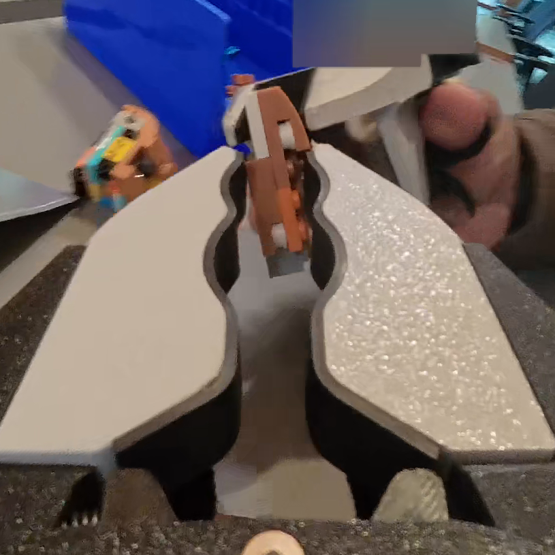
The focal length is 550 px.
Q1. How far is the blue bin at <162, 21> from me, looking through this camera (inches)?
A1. 14.1

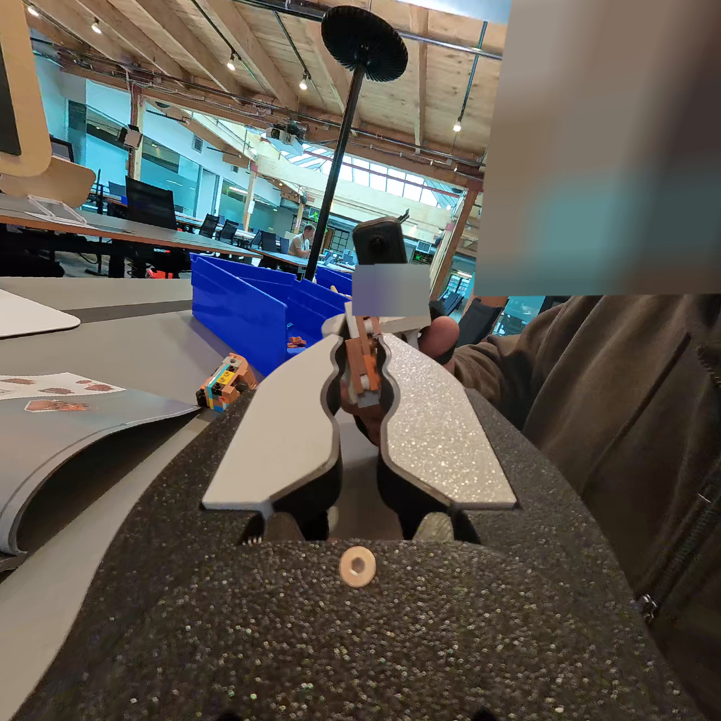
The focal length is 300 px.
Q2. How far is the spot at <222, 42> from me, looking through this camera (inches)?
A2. 173.2

